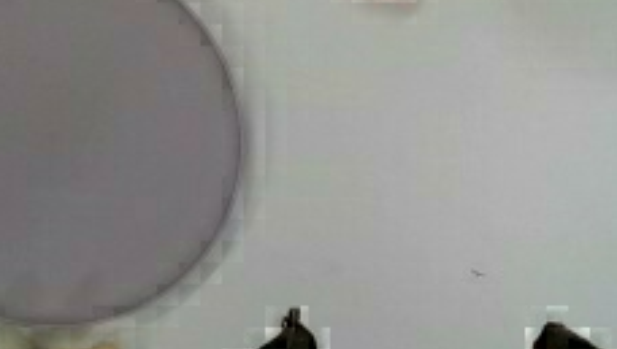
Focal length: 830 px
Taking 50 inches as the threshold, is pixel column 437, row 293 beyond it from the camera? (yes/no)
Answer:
no
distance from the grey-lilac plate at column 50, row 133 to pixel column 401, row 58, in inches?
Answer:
8.6 inches or so.
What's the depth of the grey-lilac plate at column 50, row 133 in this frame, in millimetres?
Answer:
485 millimetres, roughly.
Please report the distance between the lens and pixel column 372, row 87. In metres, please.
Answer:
0.521 metres, roughly.
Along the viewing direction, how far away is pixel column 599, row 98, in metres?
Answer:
Close to 0.538 metres.
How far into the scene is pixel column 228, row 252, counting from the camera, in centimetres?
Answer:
Close to 50.5 centimetres.
